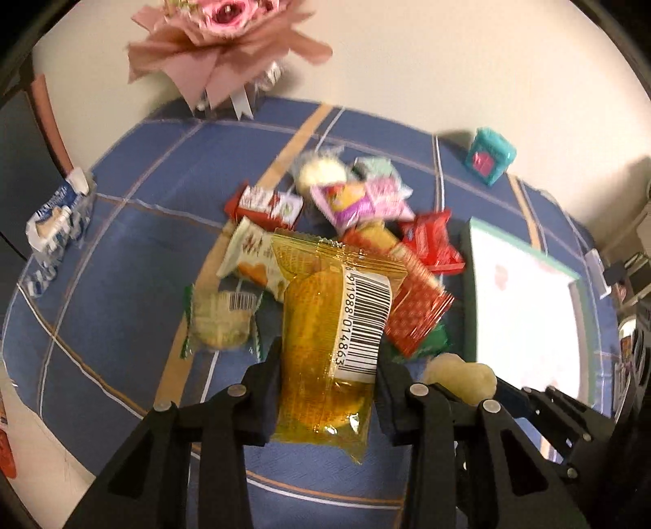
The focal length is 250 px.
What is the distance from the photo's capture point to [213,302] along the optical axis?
19.5cm

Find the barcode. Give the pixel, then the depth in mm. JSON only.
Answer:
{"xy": [364, 327], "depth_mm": 104}

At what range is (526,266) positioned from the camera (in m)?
0.285

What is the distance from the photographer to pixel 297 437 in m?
0.091

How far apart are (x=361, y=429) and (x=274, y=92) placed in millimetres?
587

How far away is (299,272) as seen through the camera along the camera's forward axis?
0.407 ft

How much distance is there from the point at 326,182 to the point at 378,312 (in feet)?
0.634

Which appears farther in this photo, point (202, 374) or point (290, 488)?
point (202, 374)

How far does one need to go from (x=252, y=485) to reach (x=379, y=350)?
0.161m

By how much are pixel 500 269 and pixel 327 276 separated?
0.932ft

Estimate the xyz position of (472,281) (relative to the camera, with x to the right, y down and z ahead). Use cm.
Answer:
(15.6, 0.2, 23.1)

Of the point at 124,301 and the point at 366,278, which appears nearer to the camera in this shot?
the point at 366,278

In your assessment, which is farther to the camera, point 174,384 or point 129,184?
point 129,184

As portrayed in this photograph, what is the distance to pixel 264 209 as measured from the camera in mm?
242

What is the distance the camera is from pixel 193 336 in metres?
0.183

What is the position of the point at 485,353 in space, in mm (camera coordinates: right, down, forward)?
(172, 78, 219)

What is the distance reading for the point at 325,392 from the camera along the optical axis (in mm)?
93

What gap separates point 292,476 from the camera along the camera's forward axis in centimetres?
15.3
